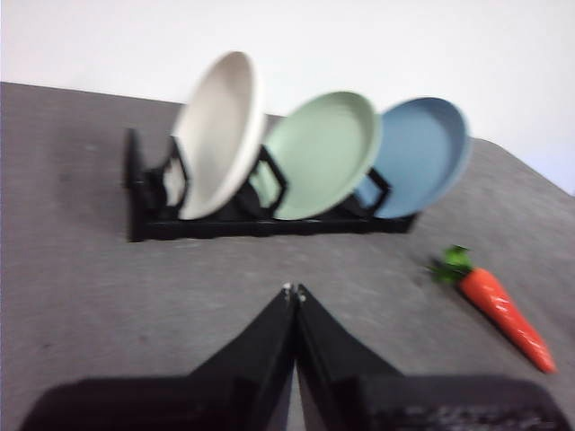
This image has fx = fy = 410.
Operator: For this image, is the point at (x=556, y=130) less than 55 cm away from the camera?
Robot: no
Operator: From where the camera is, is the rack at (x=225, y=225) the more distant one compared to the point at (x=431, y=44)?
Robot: no
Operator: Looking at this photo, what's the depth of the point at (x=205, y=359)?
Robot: 35.3 cm
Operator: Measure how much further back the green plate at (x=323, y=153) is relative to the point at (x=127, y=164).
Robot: 7.9 cm
